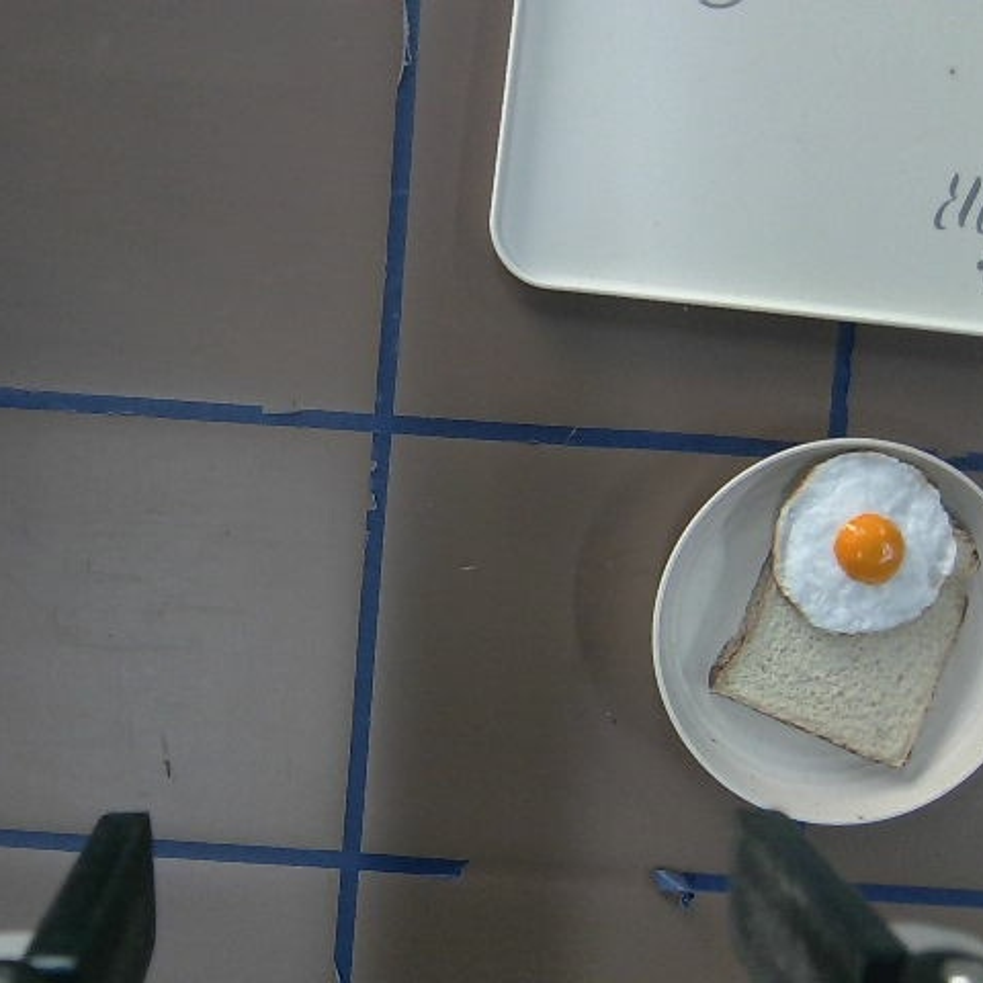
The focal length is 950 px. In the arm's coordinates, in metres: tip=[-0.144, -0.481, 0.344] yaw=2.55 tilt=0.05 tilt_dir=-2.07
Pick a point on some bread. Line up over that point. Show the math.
Bread: at (857, 691)
Where the gripper would land: (387, 566)
Gap right in the picture ≈ 0.243 m
Gap up in the picture ≈ -0.066 m
Picture right, in the arm's axes = (cos(yaw), sin(yaw)) = (cos(2.55), sin(2.55)) = (-0.830, 0.558)
Picture up, in the arm's axes = (-sin(yaw), cos(yaw)) = (-0.558, -0.830)
Move = gap right × picture right + gap up × picture up = 0.243 × (-0.830, 0.558) + (-0.066) × (-0.558, -0.830) = (-0.165, 0.190) m
New position = tip + move = (-0.144, -0.481) + (-0.165, 0.190) = (-0.309, -0.291) m
Distance to move = √((-0.165)² + 0.190²) = 0.252 m
Lined up already (within 0.02 m)? 0.252 ≥ 0.02, so no
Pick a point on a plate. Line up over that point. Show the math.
Plate: at (775, 766)
Where the gripper would land: (387, 566)
Gap right in the picture ≈ 0.206 m
Gap up in the picture ≈ -0.109 m
Picture right, in the arm's axes = (cos(yaw), sin(yaw)) = (cos(2.55), sin(2.55)) = (-0.830, 0.558)
Picture up, in the arm's axes = (-sin(yaw), cos(yaw)) = (-0.558, -0.830)
Move = gap right × picture right + gap up × picture up = 0.206 × (-0.830, 0.558) + (-0.109) × (-0.558, -0.830) = (-0.110, 0.205) m
New position = tip + move = (-0.144, -0.481) + (-0.110, 0.205) = (-0.254, -0.276) m
Distance to move = √((-0.110)² + 0.205²) = 0.233 m
Lined up already (within 0.02 m)? 0.233 ≥ 0.02, so no
